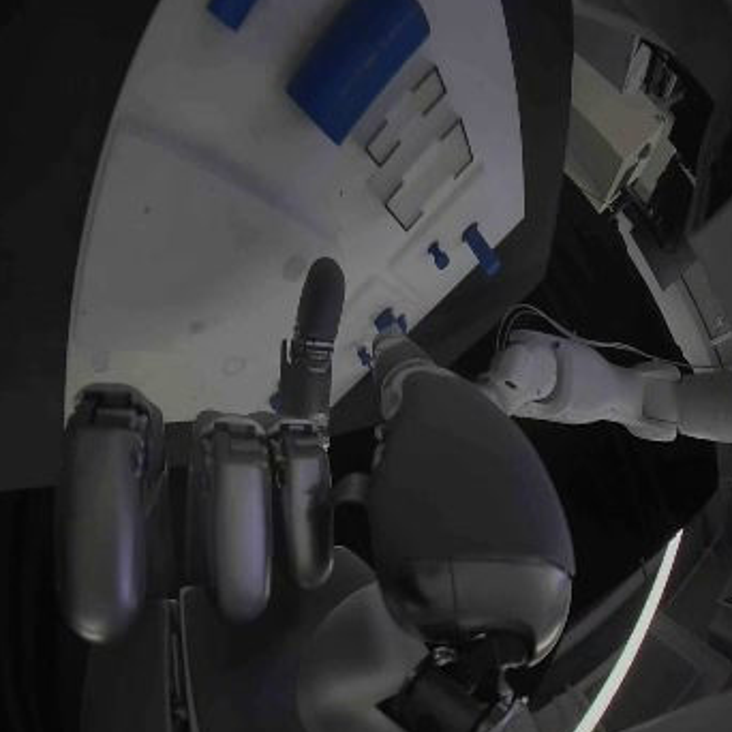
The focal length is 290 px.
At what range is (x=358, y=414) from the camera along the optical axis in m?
0.59

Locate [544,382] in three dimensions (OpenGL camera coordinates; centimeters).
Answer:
(28.9, -1.7, -42.0)

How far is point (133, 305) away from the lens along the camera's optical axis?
0.411ft

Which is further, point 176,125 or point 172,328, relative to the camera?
point 172,328

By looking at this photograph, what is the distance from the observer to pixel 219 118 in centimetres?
10.2

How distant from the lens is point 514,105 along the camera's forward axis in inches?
7.40

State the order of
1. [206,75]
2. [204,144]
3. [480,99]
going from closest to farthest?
[206,75], [204,144], [480,99]

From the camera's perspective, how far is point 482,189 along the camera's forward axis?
0.788 ft

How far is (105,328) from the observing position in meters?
0.12

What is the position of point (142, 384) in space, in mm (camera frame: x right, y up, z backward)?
(-180, -10, -186)

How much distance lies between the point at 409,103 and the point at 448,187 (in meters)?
0.10

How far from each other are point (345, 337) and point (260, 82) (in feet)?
0.76

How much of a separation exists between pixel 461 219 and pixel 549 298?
1.08 m

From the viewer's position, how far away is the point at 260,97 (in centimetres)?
10.6

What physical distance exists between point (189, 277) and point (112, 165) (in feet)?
0.22

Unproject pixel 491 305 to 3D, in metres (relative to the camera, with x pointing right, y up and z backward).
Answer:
(0.252, 0.098, -0.548)

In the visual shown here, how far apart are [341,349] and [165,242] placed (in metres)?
0.23

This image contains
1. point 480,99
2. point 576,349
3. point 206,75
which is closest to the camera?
point 206,75

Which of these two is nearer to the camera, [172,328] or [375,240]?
[172,328]

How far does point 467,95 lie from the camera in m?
0.16

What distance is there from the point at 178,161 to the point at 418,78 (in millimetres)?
128

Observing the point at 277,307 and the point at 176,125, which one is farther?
the point at 277,307

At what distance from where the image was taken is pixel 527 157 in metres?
0.25
